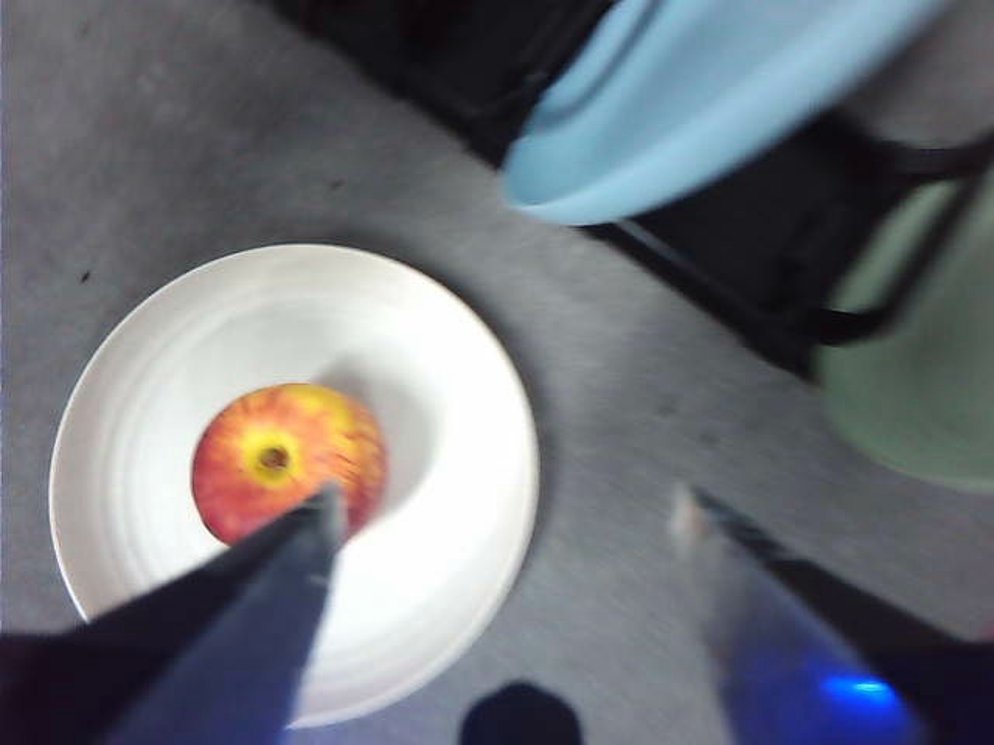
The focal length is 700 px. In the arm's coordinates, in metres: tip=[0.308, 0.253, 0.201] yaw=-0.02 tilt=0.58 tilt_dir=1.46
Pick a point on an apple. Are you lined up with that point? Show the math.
Apple: at (288, 438)
Going straight down, the gripper lands at: (480, 511)
Gap right in the picture ≈ -0.071 m
Gap up in the picture ≈ 0.025 m
Picture right, in the arm's axes = (cos(yaw), sin(yaw)) = (cos(-0.02), sin(-0.02)) = (1.000, -0.020)
Picture up, in the arm's axes = (-sin(yaw), cos(yaw)) = (0.020, 1.000)
Move = gap right × picture right + gap up × picture up = -0.071 × (1.000, -0.020) + 0.025 × (0.020, 1.000) = (-0.070, 0.026) m
New position = tip + move = (0.308, 0.253) + (-0.070, 0.026) = (0.238, 0.279) m
Length of the move = √((-0.070)² + 0.026²) = 0.075 m
Lined up (within 0.02 m)? 0.075 ≥ 0.02, so no
